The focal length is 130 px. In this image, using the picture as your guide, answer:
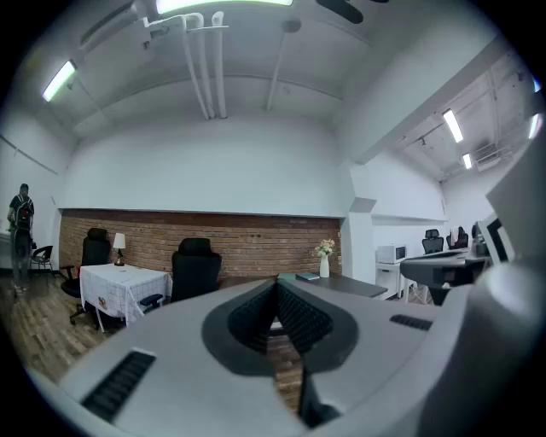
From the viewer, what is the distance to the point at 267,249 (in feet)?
4.500

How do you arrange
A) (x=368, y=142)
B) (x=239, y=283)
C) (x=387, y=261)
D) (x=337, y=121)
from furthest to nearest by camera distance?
(x=337, y=121) > (x=387, y=261) > (x=368, y=142) > (x=239, y=283)

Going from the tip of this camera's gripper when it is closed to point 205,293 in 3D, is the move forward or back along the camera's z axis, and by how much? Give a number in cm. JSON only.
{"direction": "forward", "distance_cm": 89.8}

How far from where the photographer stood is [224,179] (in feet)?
4.190

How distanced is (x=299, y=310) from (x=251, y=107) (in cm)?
227.6

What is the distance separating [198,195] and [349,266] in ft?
6.161

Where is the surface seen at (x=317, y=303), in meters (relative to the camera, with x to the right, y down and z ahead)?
(0.026, 0.051, 0.067)

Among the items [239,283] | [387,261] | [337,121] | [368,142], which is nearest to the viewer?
[239,283]

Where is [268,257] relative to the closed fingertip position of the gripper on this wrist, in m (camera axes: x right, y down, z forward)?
(-0.067, 0.377, 1.246)

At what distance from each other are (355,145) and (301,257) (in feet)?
5.190

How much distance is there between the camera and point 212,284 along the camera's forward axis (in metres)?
1.050

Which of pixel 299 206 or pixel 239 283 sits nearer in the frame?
pixel 239 283

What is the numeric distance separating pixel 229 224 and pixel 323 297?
4.490 ft

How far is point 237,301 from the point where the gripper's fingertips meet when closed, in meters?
0.051

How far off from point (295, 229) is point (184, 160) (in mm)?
1516

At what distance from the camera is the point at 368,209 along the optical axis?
1.469 m

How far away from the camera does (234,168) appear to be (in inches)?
51.91

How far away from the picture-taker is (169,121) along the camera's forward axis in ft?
4.122

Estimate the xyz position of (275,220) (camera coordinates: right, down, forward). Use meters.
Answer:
(0.025, 0.034, 1.452)

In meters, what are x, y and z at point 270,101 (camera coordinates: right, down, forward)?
(-0.052, -1.613, 1.419)

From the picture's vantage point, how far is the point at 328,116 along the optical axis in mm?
1726

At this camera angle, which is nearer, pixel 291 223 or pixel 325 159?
pixel 291 223

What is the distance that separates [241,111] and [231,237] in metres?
1.735

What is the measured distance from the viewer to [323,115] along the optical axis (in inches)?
67.79

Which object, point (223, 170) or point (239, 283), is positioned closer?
point (239, 283)

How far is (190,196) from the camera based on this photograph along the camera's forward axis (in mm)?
1178

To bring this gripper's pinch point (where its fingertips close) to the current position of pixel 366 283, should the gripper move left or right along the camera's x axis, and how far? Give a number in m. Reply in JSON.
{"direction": "right", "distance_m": 0.757}
